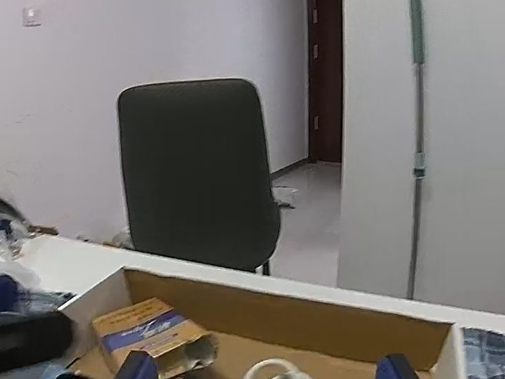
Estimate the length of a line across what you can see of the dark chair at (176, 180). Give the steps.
Real size ~ 38.0 cm
Edge pixels: (123, 184), (271, 174)
Size in the image = sqrt((271 - 123)**2 + (184 - 174)**2) = 148 px
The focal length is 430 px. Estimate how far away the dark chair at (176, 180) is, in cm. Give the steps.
Distance = focal length * real size / size in the image = 430 * 38.0 / 148 = 110.4 cm
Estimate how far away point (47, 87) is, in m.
1.63
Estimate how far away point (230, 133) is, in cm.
96.8
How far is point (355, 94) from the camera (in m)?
1.21
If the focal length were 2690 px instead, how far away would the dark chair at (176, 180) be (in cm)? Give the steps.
Distance = focal length * real size / size in the image = 2690 * 38.0 / 148 = 690.7 cm
